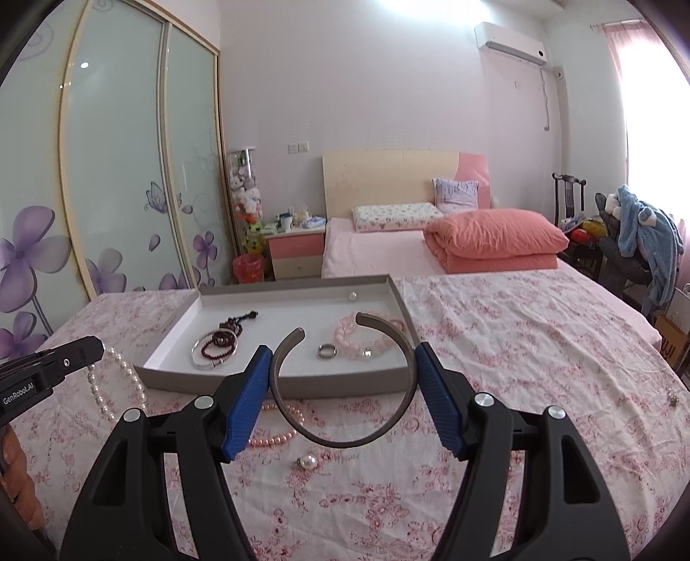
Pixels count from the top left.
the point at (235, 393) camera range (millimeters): 79
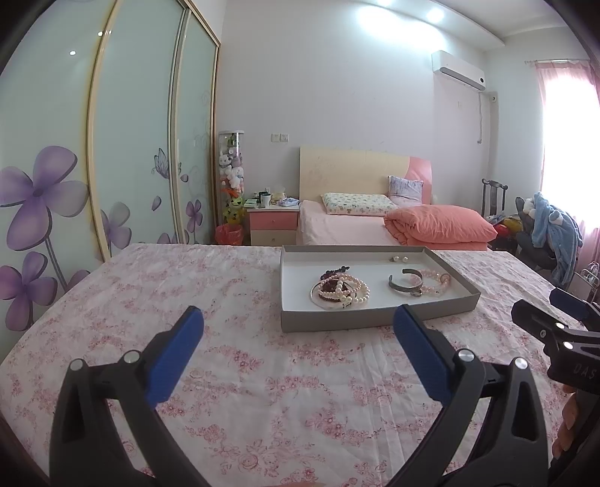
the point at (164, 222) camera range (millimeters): 1324
